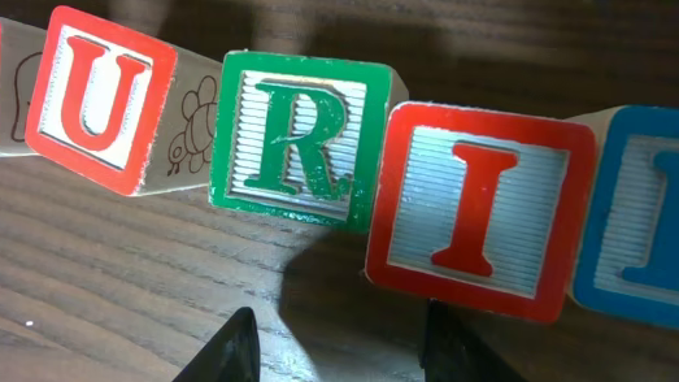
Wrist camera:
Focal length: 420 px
1. Using pixel coordinates with the origin at the top-left corner, does the block @ [487, 170] have a larger x value than the cube @ [121, 118]?
yes
2. A point further along the ray from the block @ [487, 170] past the cube @ [121, 118] lies on which side of the cube @ [121, 118], left or right?
left
